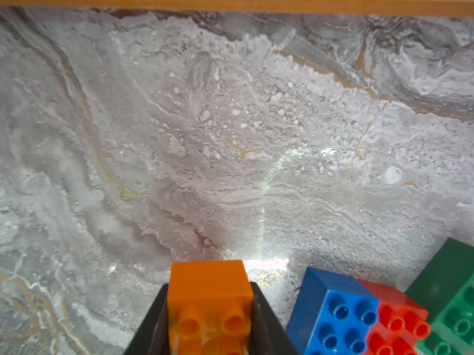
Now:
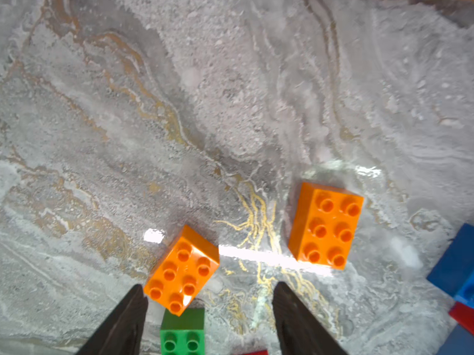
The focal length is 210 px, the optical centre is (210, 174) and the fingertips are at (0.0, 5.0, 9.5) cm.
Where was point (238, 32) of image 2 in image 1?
out of view
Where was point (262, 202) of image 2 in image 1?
[43, 299]
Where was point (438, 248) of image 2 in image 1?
[287, 302]
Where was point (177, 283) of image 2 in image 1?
out of view
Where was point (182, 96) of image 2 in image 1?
out of view
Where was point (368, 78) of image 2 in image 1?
[135, 119]
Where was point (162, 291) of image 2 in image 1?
out of view
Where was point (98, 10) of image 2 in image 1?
out of view
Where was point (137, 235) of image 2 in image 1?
out of view
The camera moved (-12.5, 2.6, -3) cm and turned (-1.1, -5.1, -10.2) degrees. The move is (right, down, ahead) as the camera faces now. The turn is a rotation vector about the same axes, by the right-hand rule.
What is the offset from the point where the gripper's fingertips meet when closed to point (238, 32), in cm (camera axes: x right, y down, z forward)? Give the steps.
In image 1: out of view, so can't triangulate
Depth by eye ≈ 13.2 cm
Right of the camera ≈ 1.8 cm
Down from the camera ≈ -8.3 cm
From the fingertips = (right, down, depth) - fingertips = (1.8, -8.3, 13.2) - (0.0, 5.0, 9.5) = (1.8, -13.3, 3.7) cm
Would the fingertips close on that exact spot? no
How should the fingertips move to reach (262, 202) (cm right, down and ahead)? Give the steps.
In image 1: (43, 299)
Lens distortion: small
Without the rotation = (43, 299) rotated by (1.1, 5.1, 10.2) degrees = (56, 258)
Parallax in x = 56 - 262 = -206 px
Pixels from centre = 56 - 210 = -154 px
Depth = (focal length * move right - pixels from centre * move ahead) / parallax = (210 * (-12.5) - (-154) * (-3)) / (-206) = (-2625 - 462) / (-206) = -3087 / (-206) = 15.0 cm
Right of the camera = (x - centre x) * depth / focal length = (262 - 210) * 15.0 / 210 = 3.7 cm
Down from the camera = (y - centre y) * depth / focal length = (202 - 174) * 15.0 / 210 = 2.0 cm
From the fingertips = (right, down, depth) - fingertips = (3.7, 2.0, 15.0) - (0.0, 5.0, 9.5) = (3.7, -3.0, 5.5) cm
Would the fingertips close on that exact spot? no
